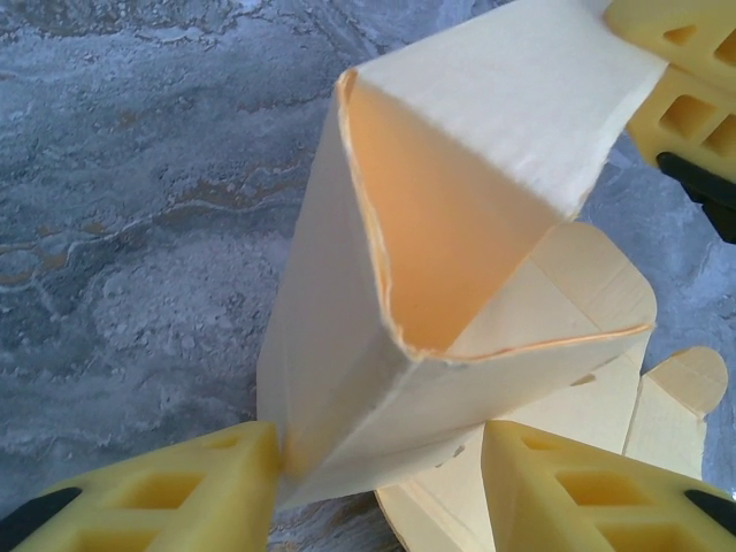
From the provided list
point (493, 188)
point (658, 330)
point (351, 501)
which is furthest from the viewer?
point (658, 330)

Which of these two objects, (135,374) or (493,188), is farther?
(135,374)

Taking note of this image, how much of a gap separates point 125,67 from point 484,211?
0.561 feet

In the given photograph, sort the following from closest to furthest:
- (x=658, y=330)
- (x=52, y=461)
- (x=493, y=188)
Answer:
(x=493, y=188)
(x=52, y=461)
(x=658, y=330)

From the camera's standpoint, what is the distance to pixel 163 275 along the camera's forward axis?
145 millimetres

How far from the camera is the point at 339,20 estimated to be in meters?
0.257

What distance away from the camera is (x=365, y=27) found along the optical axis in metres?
0.266

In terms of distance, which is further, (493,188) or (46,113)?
(46,113)

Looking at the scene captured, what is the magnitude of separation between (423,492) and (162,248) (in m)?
0.120

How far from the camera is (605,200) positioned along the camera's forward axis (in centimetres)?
31.3

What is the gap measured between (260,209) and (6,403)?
9.7 cm

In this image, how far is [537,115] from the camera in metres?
0.072

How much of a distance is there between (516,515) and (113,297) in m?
0.123

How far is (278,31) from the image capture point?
22.7 centimetres

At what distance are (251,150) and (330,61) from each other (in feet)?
0.275

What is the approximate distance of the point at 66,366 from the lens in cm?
12.1

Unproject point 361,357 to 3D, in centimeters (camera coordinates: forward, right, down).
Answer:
(5.8, -0.2, 1.0)

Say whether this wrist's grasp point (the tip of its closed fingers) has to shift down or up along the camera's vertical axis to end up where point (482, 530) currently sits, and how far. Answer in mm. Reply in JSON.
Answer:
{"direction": "down", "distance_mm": 54}

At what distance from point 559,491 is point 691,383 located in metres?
0.231

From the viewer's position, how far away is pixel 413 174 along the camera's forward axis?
0.069 metres

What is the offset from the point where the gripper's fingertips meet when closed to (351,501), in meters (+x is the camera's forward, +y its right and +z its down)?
(0.048, -0.008, 0.036)

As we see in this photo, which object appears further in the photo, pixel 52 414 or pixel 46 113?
pixel 46 113

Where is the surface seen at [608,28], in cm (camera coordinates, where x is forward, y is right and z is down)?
(10.8, 5.7, -6.0)

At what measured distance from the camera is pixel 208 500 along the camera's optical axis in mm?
61

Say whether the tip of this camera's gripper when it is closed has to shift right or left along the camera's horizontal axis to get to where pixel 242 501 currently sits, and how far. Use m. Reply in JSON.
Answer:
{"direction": "left", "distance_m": 0.022}

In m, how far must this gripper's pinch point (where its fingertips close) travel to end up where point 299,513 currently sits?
0.057

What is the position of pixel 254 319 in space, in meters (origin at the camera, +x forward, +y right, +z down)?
(0.153, -0.040, 0.014)
